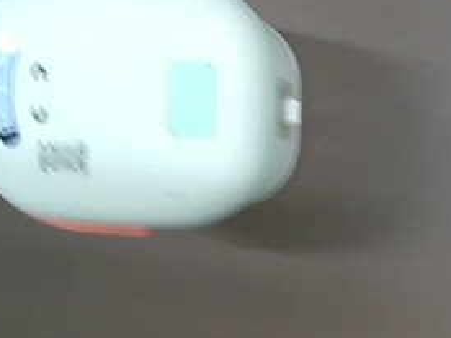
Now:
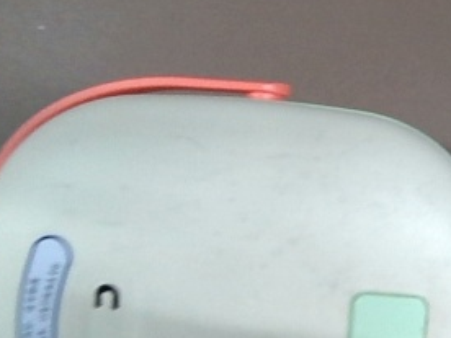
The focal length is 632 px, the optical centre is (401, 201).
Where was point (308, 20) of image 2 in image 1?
out of view
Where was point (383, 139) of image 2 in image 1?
out of view
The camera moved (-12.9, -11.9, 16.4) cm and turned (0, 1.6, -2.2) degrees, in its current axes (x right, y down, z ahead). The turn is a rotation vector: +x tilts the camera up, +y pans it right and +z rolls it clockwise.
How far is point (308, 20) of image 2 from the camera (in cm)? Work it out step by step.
Same point in image 1: out of view, so can't triangulate
Depth ≈ 38.2 cm
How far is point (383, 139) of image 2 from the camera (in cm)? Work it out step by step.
Same point in image 1: out of view, so can't triangulate
Depth ≈ 22.3 cm
